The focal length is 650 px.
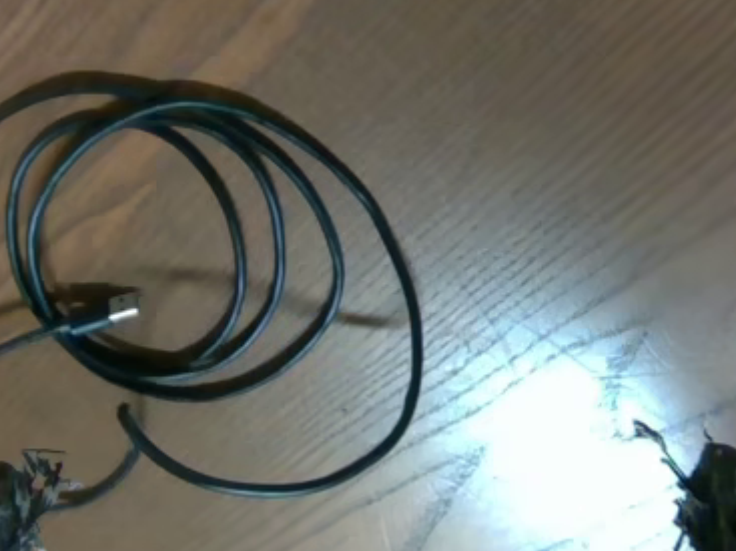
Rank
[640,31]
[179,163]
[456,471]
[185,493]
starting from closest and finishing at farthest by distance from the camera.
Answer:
[640,31] → [179,163] → [456,471] → [185,493]

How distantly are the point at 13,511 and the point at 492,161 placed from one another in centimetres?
21.0

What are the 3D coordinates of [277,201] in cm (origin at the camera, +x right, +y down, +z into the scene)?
(-3.8, -3.1, 26.9)

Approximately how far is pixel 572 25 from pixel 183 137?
0.16 m

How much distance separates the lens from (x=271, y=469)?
30.5 cm

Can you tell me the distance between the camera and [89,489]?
32.0 cm

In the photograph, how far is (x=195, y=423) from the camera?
30.2 centimetres

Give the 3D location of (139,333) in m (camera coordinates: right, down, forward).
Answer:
(-0.105, 0.027, 0.293)

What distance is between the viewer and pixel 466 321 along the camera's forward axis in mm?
274

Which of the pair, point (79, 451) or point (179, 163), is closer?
point (179, 163)

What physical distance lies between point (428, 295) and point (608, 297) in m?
0.07

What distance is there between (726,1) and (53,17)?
0.837 ft

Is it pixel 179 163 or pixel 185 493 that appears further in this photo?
pixel 185 493

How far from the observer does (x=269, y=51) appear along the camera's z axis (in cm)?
25.4

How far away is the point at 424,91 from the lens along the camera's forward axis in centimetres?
25.1

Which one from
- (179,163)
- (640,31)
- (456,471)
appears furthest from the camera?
(456,471)

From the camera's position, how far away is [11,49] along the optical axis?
264 millimetres

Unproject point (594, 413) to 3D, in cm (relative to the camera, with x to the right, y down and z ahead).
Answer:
(9.6, 5.9, 27.9)

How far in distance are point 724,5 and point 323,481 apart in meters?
0.25

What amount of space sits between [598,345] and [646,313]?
23 mm

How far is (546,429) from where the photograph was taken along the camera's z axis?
28.4cm

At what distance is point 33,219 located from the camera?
0.28 m

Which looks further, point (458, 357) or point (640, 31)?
point (458, 357)
